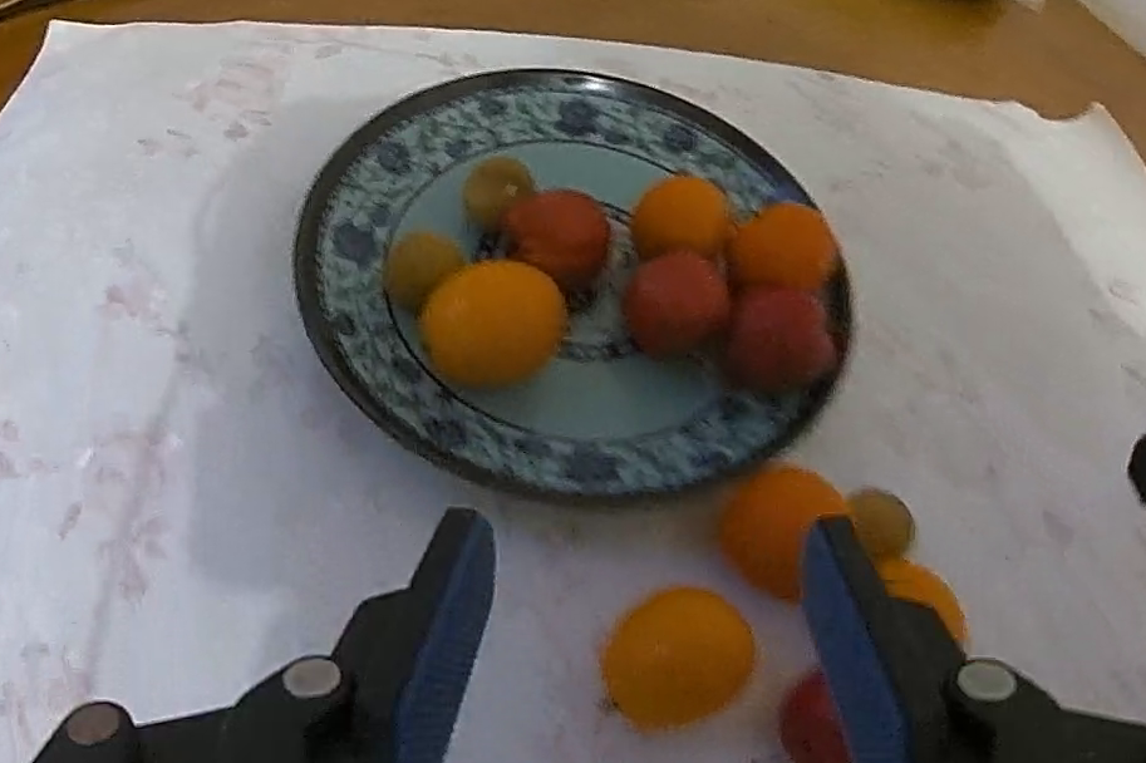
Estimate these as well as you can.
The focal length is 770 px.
Compared with panning right, does panning the camera left carry less or more chance of the red apple near (810,729) blocking the middle of the view?

less

Which way, left or right, should the view swing so the shot moves off the orange near (488,321) and onto the red apple near (810,729)?

right

